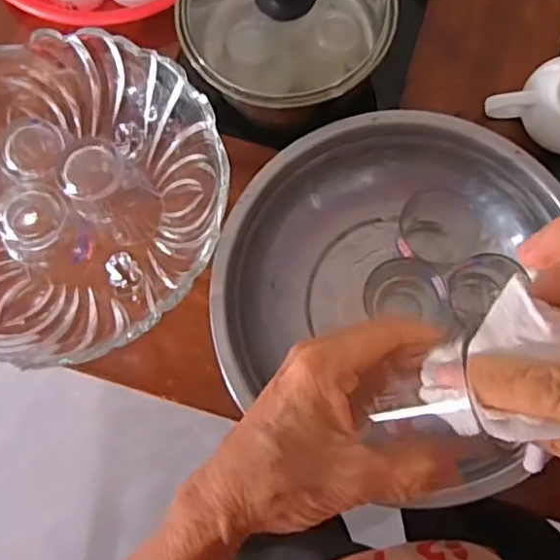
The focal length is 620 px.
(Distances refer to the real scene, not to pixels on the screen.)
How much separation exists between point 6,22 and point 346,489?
55.0cm

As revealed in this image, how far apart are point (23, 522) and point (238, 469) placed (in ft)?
3.323

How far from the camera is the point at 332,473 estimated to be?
27.5 cm

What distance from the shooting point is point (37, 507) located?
1144mm

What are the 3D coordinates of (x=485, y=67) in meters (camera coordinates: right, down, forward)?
(0.177, -0.183, 0.509)

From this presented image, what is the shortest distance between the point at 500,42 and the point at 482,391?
0.386 meters

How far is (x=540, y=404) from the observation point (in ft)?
0.762

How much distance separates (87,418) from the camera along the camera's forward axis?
1.160 meters

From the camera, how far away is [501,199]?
465 millimetres

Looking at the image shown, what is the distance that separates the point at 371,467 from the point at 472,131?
26.4cm

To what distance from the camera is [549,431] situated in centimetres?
23.7

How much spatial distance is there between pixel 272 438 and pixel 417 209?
0.875ft

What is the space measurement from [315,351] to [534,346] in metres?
0.092

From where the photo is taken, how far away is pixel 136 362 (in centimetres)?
51.3

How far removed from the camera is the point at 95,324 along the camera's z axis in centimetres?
45.0

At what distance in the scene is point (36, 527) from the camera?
1.139 meters

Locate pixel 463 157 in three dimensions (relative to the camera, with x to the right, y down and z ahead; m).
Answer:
(0.137, -0.093, 0.450)

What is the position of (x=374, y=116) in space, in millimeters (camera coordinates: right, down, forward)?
(70, -121, 444)
